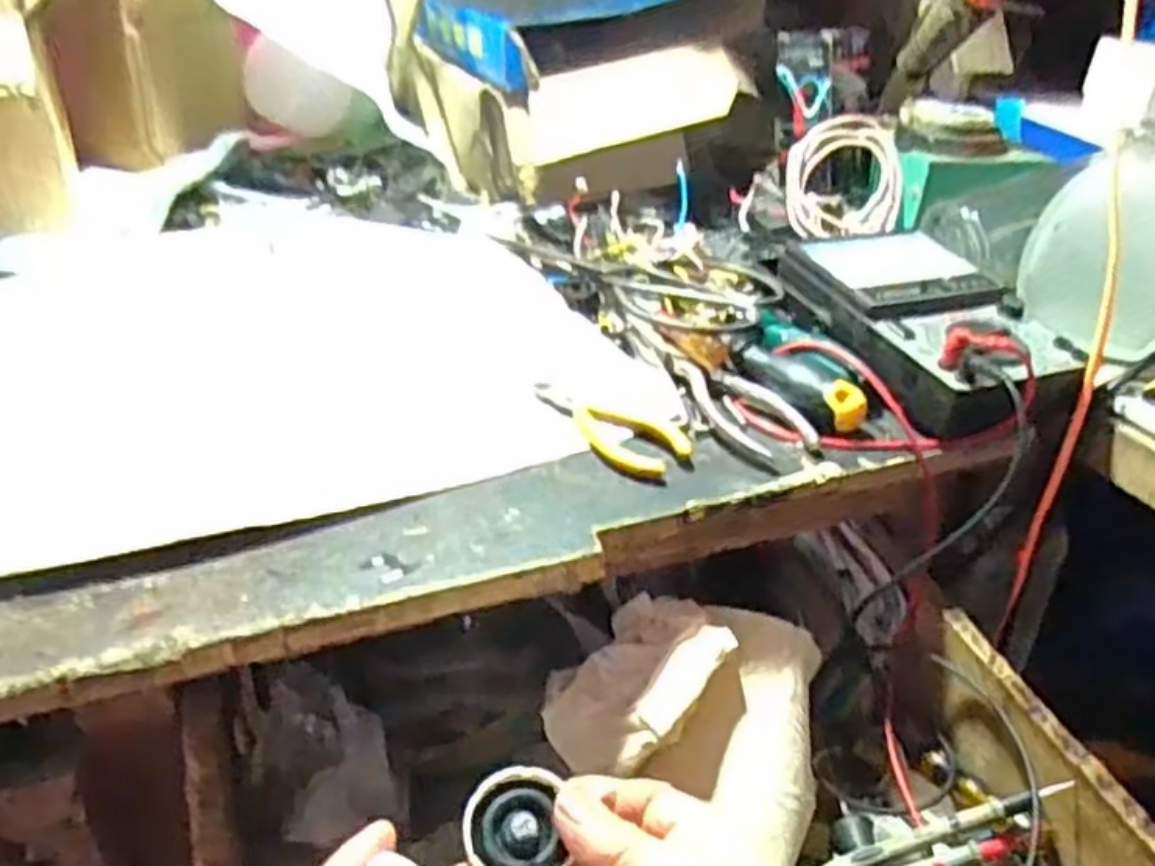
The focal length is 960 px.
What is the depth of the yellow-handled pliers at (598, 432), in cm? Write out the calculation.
Edge pixels: (535, 397), (693, 446)
Physical size parallel to the image plane ≈ 8.7 cm
Size in pixels = √((693 − 535)² + (446 − 397)²) = 165 px
Depth = focal length × physical size ÷ size in pixels = 960 × 8.7 ÷ 165 = 50.6 cm
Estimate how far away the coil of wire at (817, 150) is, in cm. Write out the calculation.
Edge pixels: (844, 115), (844, 237)
Physical size parallel to the image plane ≈ 9.1 cm
Size in pixels = 237 − 115 = 122 px
Depth = focal length × physical size ÷ size in pixels = 960 × 9.1 ÷ 122 = 71.6 cm
